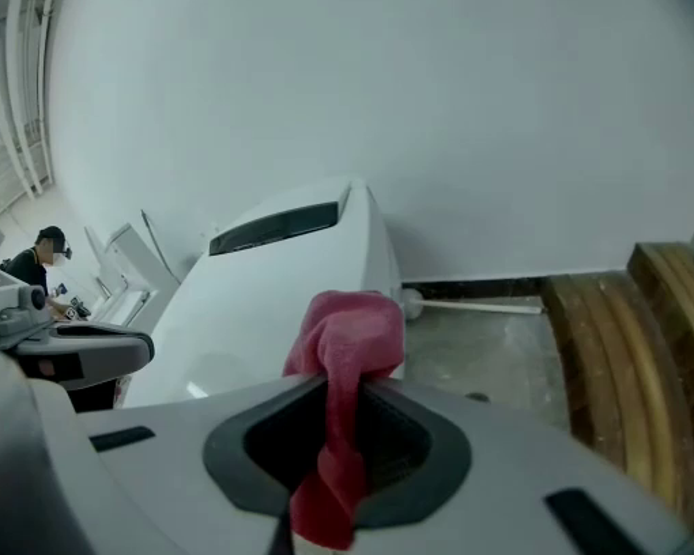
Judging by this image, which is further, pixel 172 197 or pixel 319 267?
pixel 172 197

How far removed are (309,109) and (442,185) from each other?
0.371 metres

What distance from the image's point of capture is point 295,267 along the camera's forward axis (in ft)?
0.776

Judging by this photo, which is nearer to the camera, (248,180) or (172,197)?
(248,180)

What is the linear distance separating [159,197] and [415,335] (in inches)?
51.16

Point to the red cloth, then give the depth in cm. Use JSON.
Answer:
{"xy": [346, 354], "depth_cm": 9.9}

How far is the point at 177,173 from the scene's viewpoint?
0.648 meters

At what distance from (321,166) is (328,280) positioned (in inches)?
16.77

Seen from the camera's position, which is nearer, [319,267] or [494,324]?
[319,267]

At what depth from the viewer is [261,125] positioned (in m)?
0.459

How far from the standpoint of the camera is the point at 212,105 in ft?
1.424

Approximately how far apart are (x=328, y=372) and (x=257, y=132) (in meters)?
0.635

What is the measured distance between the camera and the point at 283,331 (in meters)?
0.188

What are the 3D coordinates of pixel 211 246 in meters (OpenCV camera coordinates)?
(-0.273, -0.061, 0.368)

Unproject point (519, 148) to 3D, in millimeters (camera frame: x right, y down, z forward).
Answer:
(378, -279, 329)

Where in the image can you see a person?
(41, 259)

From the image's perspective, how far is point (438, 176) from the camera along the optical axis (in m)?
0.437

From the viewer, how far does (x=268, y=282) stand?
0.240 m

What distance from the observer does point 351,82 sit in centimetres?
34.3
